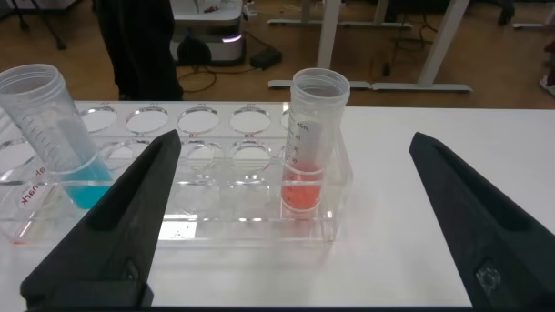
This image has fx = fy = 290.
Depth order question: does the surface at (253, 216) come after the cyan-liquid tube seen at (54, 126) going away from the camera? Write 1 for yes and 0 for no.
1
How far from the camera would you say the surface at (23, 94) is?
approximately 137 mm
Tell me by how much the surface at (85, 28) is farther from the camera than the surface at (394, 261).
approximately 1958 mm
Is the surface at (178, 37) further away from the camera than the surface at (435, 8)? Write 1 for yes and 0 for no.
0
